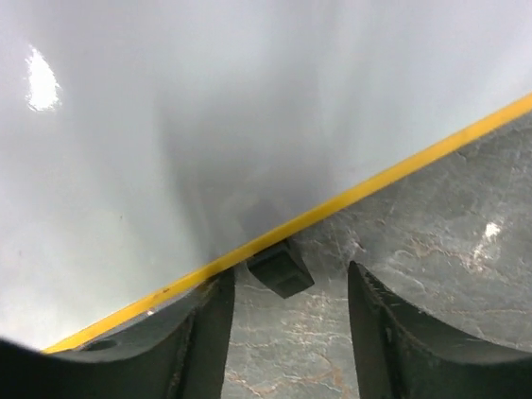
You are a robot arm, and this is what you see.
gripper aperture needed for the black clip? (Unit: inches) 0.7 inches.
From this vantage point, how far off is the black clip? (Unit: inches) 5.6 inches.
